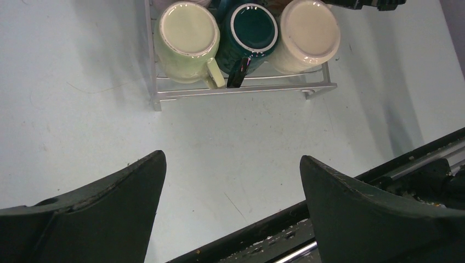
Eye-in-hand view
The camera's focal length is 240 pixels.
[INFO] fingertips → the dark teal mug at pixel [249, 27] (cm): 23.8
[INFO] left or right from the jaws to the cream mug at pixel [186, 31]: left
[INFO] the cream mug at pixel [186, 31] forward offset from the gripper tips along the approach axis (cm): 20.4
